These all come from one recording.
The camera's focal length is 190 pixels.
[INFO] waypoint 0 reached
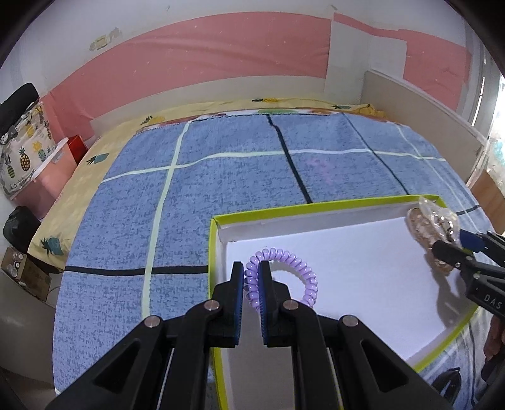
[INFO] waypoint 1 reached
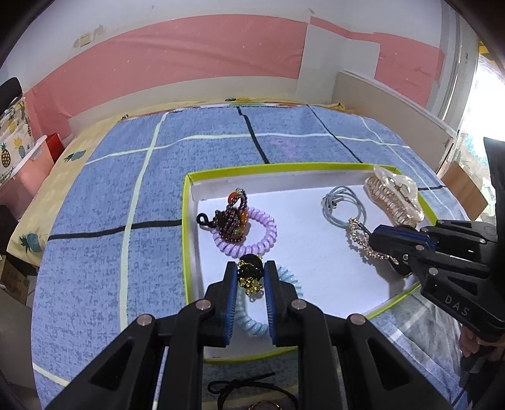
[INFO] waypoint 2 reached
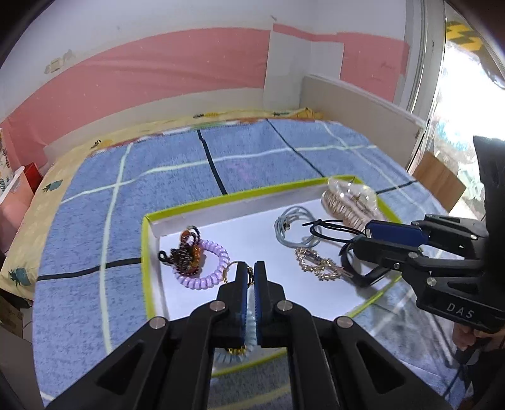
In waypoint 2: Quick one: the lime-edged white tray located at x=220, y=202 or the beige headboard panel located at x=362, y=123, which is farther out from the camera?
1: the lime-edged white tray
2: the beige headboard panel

2

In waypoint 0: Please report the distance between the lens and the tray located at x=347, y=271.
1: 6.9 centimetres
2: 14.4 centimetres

2

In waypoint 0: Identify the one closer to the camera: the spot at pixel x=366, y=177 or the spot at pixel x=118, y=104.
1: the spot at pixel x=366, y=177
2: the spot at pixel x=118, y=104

1

